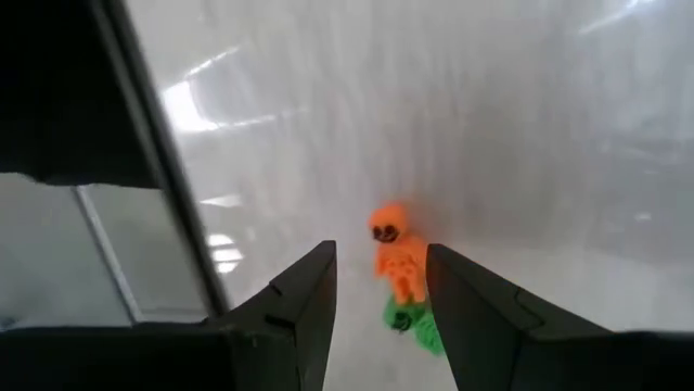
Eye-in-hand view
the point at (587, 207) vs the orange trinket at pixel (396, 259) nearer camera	The point at (587, 207)
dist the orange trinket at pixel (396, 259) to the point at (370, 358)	5 cm
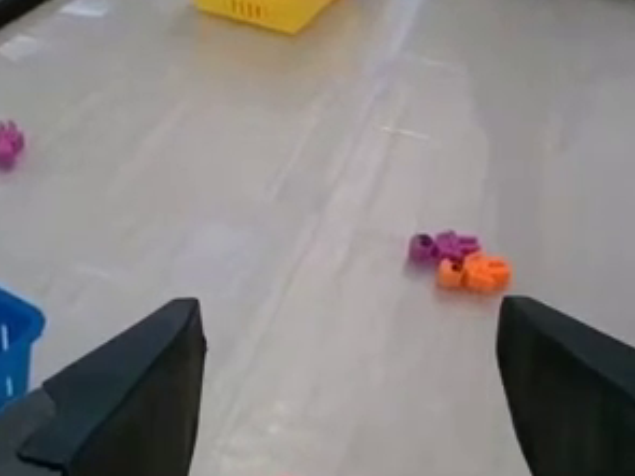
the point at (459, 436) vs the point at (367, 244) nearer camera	The point at (459, 436)
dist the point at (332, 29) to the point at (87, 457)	54 cm
